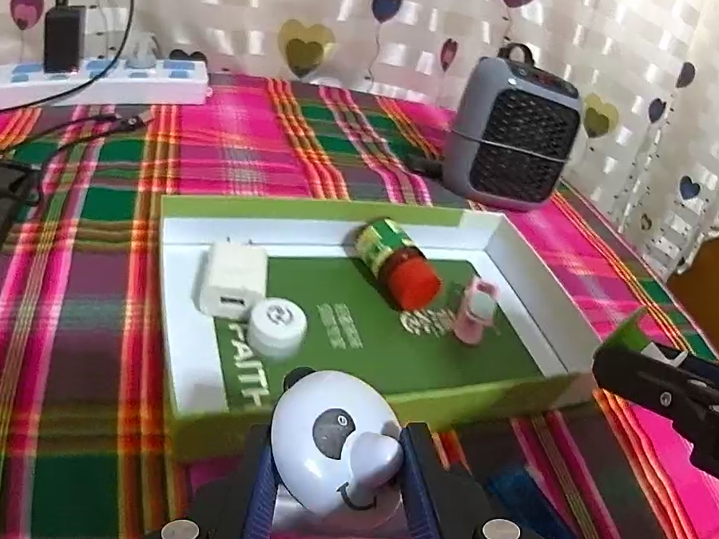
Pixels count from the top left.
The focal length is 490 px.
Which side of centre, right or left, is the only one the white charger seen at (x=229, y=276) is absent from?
right
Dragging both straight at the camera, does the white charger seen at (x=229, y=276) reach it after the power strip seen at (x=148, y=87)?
no
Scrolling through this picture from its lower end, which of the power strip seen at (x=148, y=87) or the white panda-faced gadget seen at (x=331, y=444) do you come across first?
the white panda-faced gadget
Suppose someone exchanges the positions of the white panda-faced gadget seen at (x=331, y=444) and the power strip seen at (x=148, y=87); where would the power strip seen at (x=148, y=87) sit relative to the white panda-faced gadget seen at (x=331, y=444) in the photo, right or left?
right
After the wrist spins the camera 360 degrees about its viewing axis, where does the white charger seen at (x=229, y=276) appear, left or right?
left
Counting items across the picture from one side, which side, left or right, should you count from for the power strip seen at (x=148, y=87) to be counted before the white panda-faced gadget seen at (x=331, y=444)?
left
